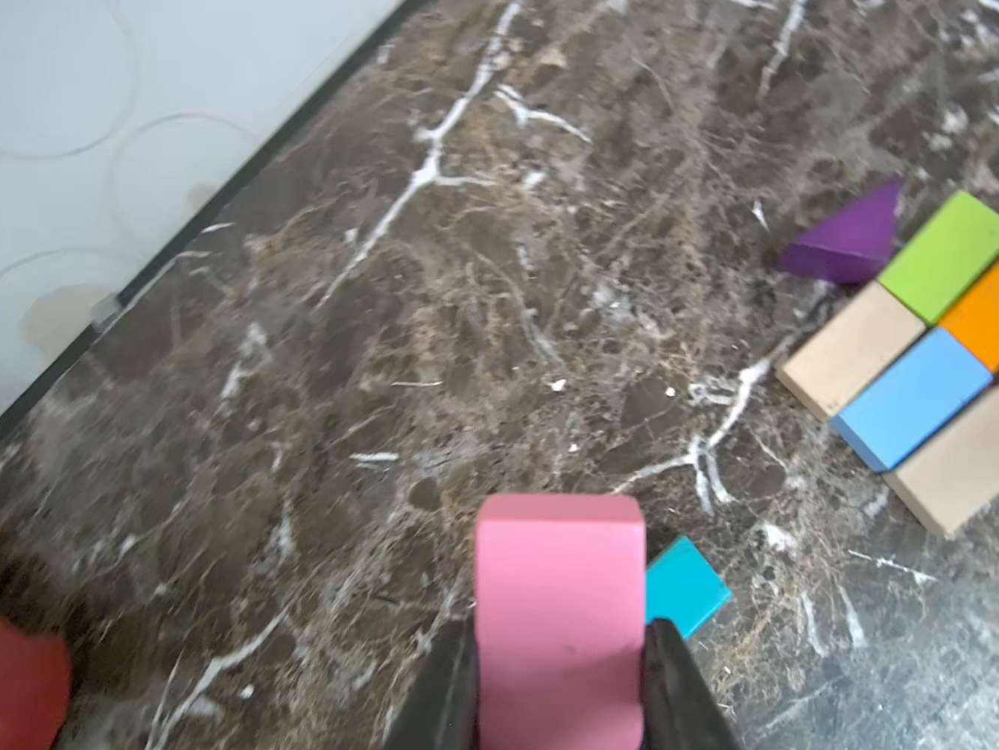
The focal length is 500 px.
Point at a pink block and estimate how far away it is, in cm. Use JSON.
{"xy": [559, 566], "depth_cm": 8.5}
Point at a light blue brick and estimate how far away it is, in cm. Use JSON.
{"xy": [937, 374], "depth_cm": 21.9}
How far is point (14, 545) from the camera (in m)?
0.28
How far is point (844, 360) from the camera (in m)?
0.23
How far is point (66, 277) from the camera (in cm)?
31.9
